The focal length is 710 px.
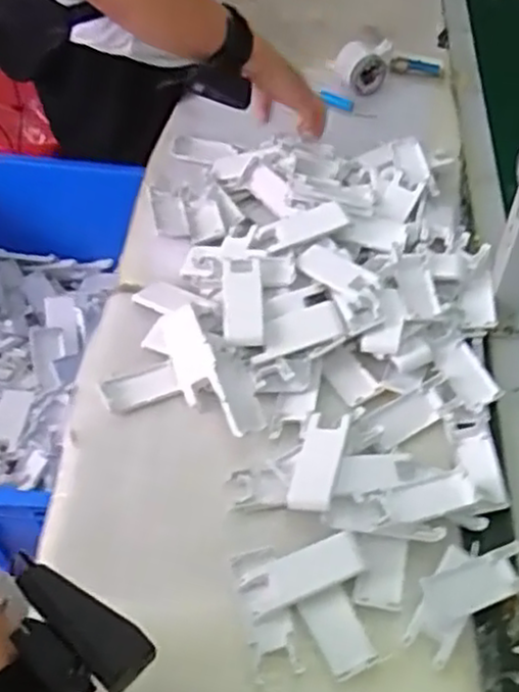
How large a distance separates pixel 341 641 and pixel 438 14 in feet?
3.489

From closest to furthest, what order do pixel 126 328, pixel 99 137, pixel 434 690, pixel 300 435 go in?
pixel 434 690 → pixel 300 435 → pixel 126 328 → pixel 99 137

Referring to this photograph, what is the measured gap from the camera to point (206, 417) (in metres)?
0.686

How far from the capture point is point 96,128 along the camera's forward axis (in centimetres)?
107.7

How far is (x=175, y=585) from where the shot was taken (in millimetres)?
574

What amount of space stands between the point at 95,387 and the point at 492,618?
42.0cm

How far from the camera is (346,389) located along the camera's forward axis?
70.8 cm

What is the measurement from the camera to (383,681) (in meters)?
0.518

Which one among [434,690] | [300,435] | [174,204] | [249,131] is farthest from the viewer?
[249,131]

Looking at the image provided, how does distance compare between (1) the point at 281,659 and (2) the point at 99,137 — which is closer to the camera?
(1) the point at 281,659

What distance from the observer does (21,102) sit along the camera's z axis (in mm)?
1081

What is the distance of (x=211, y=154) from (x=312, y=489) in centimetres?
49.9

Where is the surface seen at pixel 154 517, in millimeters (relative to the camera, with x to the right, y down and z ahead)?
(-88, 149, 617)

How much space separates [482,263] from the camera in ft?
2.503

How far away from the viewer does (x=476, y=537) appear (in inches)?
23.95

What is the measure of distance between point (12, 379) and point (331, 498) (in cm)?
51.8

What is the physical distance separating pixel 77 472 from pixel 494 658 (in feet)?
1.291

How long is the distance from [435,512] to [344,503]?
0.078 metres

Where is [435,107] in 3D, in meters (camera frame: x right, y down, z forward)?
(0.260, -0.347, 1.037)

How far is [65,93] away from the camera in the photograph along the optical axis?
3.447 ft

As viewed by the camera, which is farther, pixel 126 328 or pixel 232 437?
pixel 126 328

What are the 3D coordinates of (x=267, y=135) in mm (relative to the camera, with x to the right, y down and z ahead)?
(14, -269, 935)

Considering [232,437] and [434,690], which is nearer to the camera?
[434,690]
